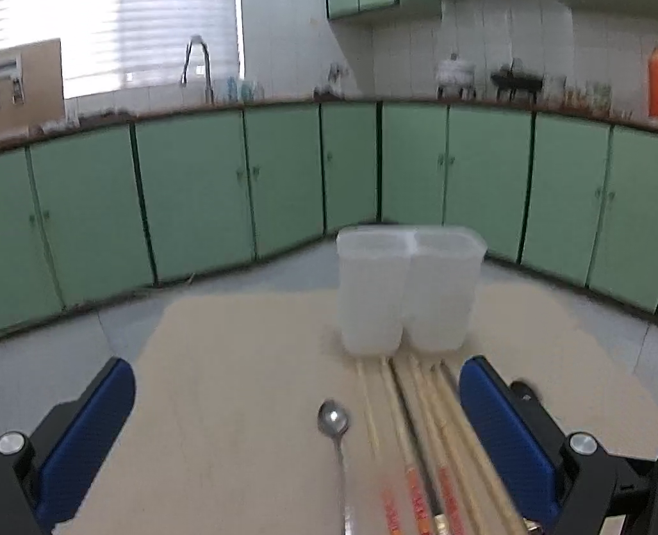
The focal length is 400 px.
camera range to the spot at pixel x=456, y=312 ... 39.1 centimetres
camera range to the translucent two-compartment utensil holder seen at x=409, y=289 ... 38.3 centimetres
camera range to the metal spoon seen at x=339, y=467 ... 28.1 centimetres
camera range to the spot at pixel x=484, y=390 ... 10.0 centimetres
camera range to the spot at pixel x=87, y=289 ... 136.9 centimetres
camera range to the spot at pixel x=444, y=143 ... 182.7 centimetres
